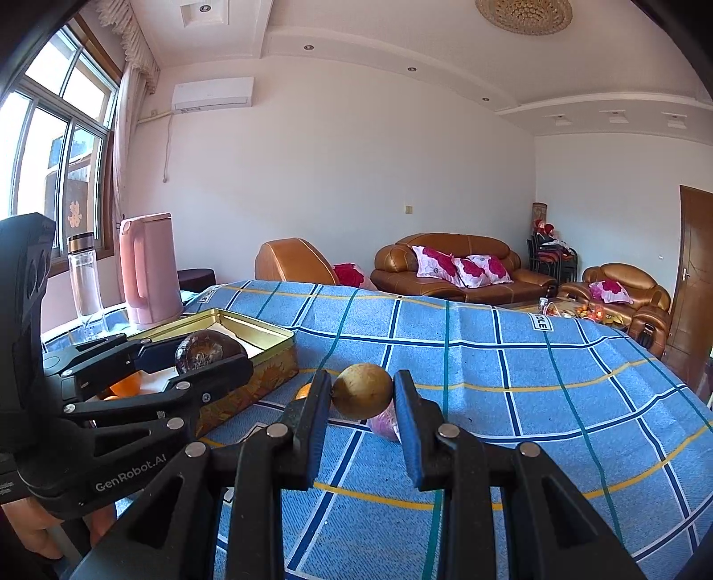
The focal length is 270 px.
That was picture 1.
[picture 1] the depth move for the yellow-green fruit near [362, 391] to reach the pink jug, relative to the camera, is farther
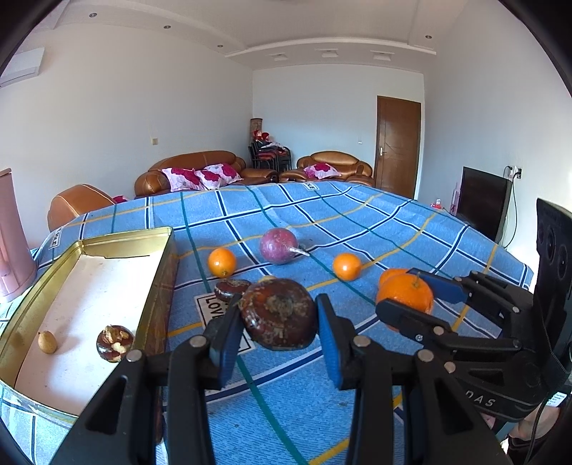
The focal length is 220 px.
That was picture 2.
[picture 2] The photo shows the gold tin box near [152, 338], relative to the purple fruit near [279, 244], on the left.
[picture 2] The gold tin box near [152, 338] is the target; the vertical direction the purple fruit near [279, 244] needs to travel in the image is down.
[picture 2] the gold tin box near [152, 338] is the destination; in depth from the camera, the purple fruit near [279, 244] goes closer
